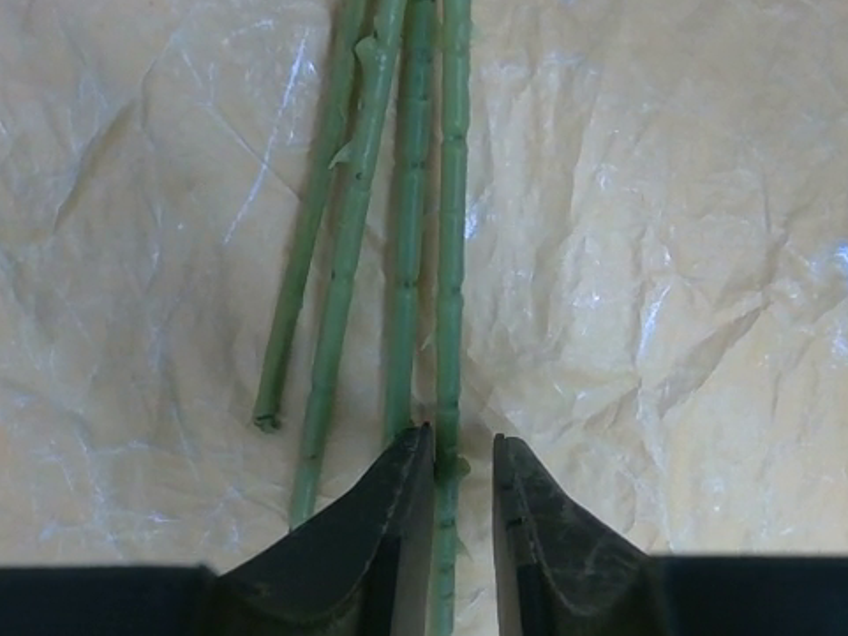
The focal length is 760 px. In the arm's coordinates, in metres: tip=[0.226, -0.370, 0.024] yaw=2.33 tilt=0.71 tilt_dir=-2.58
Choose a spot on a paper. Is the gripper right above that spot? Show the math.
Paper: at (843, 228)
Where the gripper would land: (452, 444)
Offset right in the picture: about 0.078 m
Offset up in the picture: about 0.043 m
Picture right, in the arm's axes = (cos(yaw), sin(yaw)) = (cos(2.33), sin(2.33)) = (-0.688, 0.725)
Picture up, in the arm's axes = (-sin(yaw), cos(yaw)) = (-0.725, -0.688)
Move = offset right * picture right + offset up * picture up = 0.078 * (-0.688, 0.725) + 0.043 * (-0.725, -0.688) = (-0.085, 0.027) m
New position = tip + move = (0.226, -0.370) + (-0.085, 0.027) = (0.141, -0.343) m
Length of the move = sqrt((-0.085)^2 + 0.027^2) = 0.089 m
Lined up (within 0.02 m)? 0.089 >= 0.02, so no
